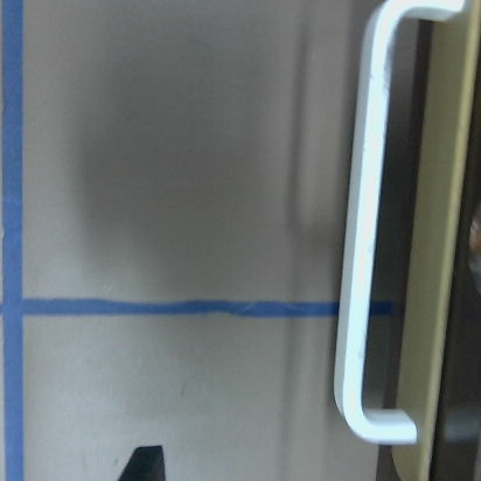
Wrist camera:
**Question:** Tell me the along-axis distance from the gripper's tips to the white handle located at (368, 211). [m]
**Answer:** 0.04 meters.

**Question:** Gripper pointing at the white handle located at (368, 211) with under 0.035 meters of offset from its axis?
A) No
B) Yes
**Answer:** A

